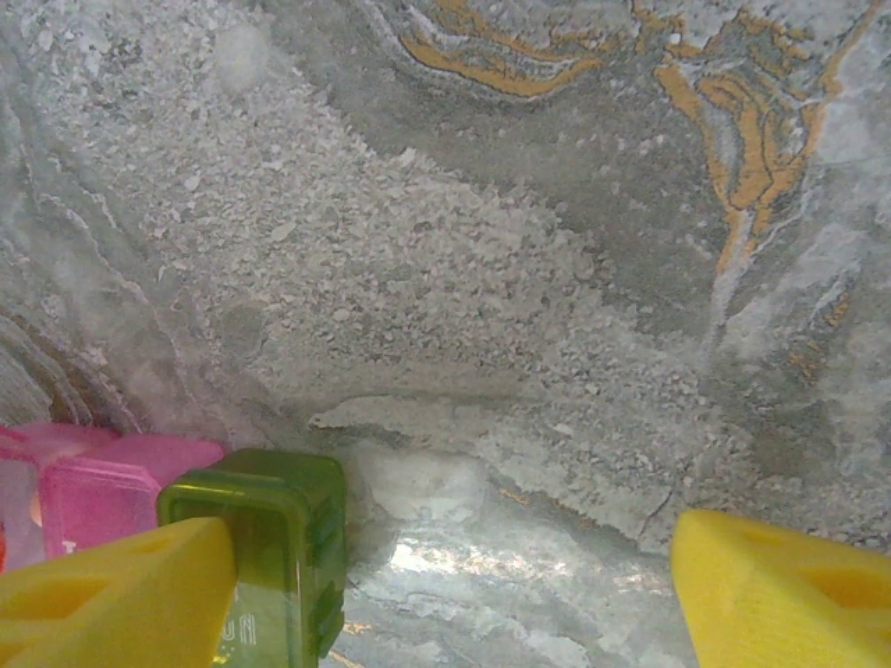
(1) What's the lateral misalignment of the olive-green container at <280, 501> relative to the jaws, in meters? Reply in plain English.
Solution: Relative to the jaws, the side-to-side position of the olive-green container at <280, 501> is 0.030 meters to the left.
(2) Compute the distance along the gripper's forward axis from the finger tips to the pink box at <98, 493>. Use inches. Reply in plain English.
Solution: The gripper's remaining advance to be level with the pink box at <98, 493> is 0.5 inches.
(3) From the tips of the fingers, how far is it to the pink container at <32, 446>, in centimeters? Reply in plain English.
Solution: The pink container at <32, 446> is located 9.1 centimeters from the end effector's fingertips.
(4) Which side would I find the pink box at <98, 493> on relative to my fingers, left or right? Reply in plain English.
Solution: Measured against the claw, the pink box at <98, 493> lies left.
